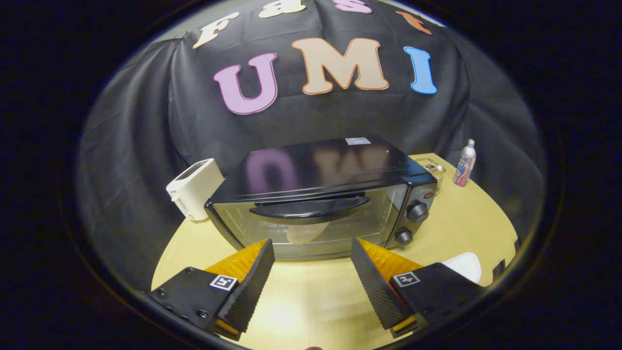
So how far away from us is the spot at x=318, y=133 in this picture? 610 millimetres
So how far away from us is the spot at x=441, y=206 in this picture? 352 millimetres
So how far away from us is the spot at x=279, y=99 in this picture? 521 millimetres
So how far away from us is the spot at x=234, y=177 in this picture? 248 millimetres
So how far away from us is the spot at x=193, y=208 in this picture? 387 millimetres
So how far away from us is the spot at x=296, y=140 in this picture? 626 millimetres
